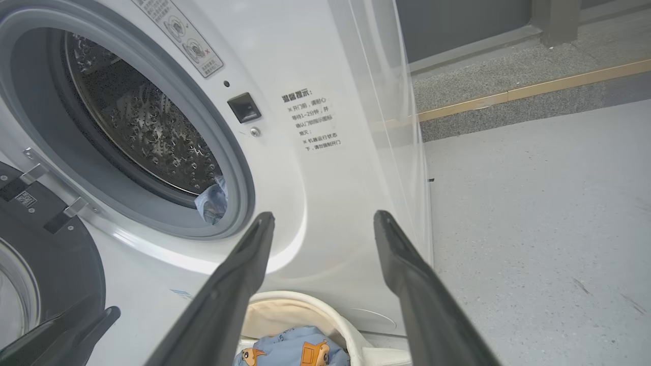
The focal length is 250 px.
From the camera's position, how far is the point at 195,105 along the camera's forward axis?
0.757ft

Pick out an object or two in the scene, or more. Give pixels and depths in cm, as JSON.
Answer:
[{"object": "raised kerb", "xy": [534, 89], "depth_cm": 73.8}]

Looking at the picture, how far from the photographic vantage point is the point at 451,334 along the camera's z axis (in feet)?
0.196

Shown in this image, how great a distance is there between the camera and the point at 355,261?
0.320m

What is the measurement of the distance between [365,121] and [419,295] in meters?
0.143

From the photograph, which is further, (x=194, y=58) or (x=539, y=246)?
(x=539, y=246)

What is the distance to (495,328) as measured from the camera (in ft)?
1.505

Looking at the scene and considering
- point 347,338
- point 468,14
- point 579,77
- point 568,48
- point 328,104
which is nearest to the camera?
point 328,104

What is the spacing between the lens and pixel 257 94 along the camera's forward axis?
8.31 inches

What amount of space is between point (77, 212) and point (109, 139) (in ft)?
0.467

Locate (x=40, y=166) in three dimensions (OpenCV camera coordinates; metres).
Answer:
(-0.465, -0.057, 0.392)

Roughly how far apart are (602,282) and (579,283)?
38mm

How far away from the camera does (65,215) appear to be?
421 mm

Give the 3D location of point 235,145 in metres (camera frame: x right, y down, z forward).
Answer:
(-0.092, -0.058, 0.261)

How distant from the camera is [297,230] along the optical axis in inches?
12.64

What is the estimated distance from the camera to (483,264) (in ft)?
1.817

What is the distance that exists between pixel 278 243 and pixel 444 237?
465 millimetres

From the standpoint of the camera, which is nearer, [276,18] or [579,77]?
[276,18]
